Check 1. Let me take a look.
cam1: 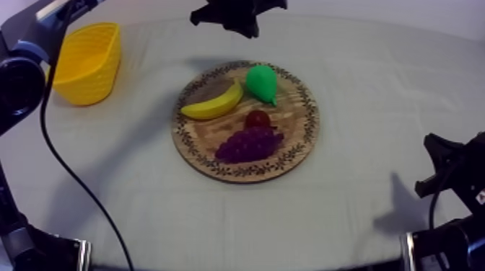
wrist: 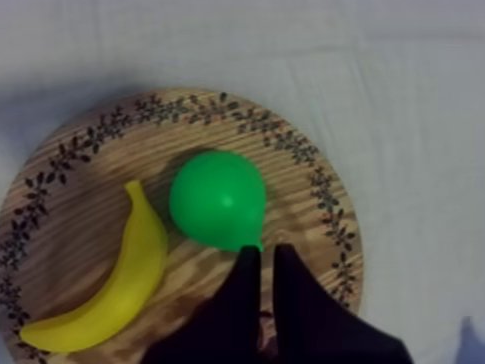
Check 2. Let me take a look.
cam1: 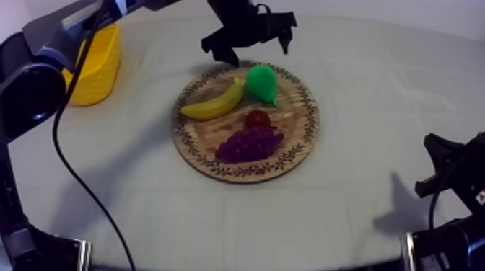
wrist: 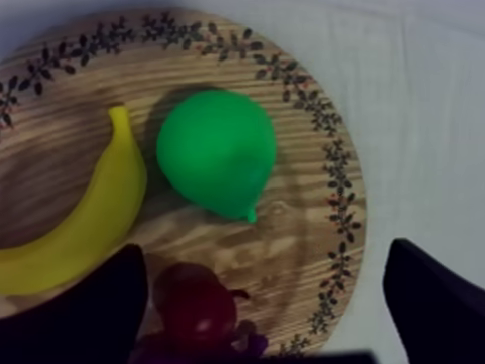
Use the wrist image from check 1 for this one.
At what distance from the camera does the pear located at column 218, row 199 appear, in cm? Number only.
27

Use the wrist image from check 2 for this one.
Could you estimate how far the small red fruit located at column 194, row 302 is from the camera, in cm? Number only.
24

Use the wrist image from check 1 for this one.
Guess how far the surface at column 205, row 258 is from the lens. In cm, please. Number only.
32

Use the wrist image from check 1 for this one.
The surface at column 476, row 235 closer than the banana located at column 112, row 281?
nope

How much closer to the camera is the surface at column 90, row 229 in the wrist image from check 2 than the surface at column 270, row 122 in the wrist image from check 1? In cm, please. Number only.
9

